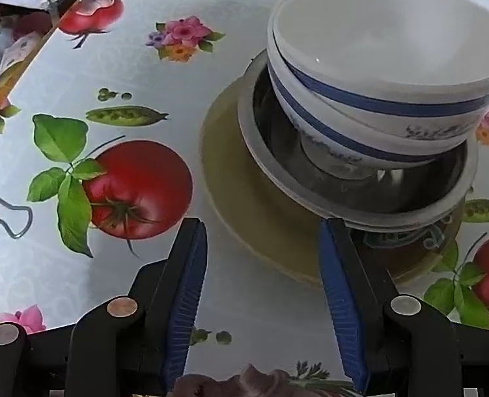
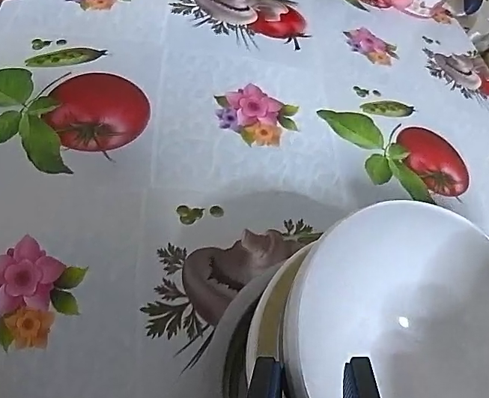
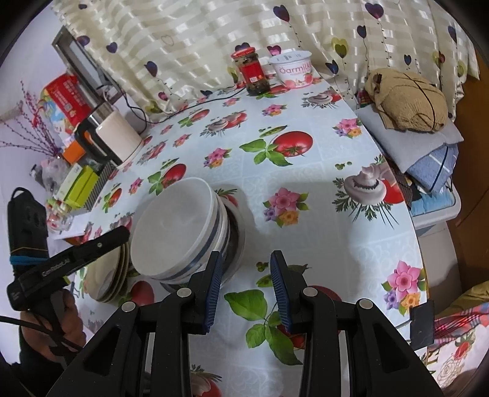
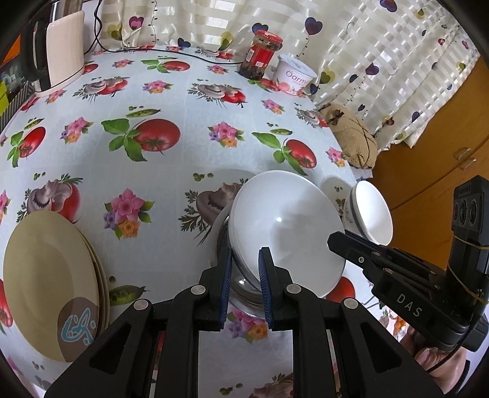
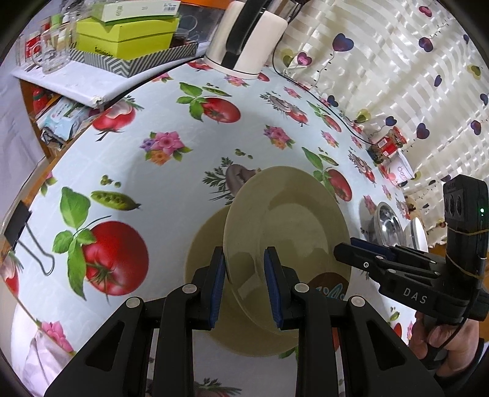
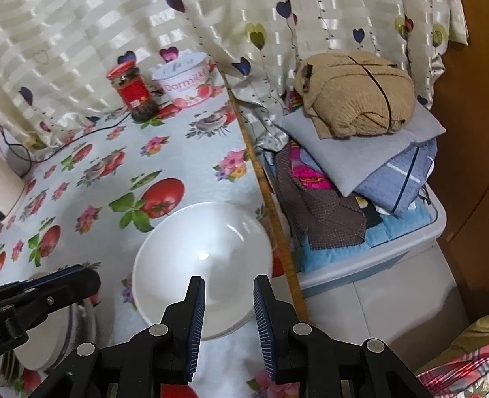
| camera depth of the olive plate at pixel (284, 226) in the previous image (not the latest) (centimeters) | 15.6 |
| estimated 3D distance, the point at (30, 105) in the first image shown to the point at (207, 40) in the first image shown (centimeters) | 14.7 |
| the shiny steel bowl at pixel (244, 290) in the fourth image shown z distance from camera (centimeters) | 16.9 |
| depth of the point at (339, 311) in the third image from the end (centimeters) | 6.4 |
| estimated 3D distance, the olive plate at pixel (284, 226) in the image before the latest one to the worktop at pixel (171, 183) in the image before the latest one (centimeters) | 11.8 |
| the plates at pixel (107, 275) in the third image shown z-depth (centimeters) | 26.5 |
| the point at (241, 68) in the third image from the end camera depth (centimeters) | 38.3 |
